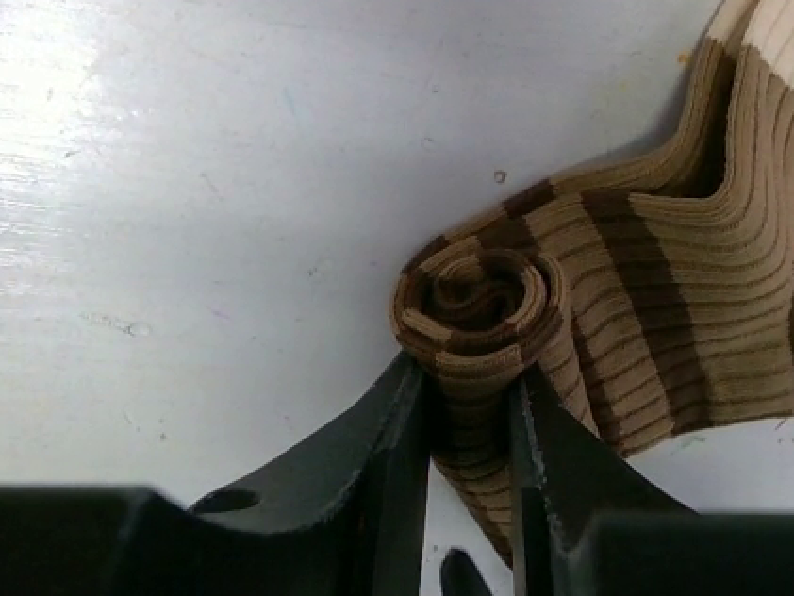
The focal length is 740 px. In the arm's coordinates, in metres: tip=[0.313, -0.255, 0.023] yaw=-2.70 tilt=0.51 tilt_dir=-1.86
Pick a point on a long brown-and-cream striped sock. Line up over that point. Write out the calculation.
Long brown-and-cream striped sock: pixel (679, 281)
Going straight down, the gripper lands at: (473, 365)
Error right in the image ≈ 0.048 m
Error up in the image ≈ 0.010 m
Image right, in the arm's axes = (cos(yaw), sin(yaw)) = (cos(-2.70), sin(-2.70)) = (-0.904, -0.427)
Image up, in the arm's axes = (-sin(yaw), cos(yaw)) = (0.427, -0.904)
Move = error right × image right + error up × image up = 0.048 × (-0.904, -0.427) + 0.010 × (0.427, -0.904) = (-0.039, -0.030) m
Target = tip + move = (0.313, -0.255) + (-0.039, -0.030) = (0.274, -0.285) m
Distance to move = √((-0.039)² + (-0.030)²) = 0.049 m
Lined up to begin with (within 0.02 m)? 0.049 ≥ 0.02, so no
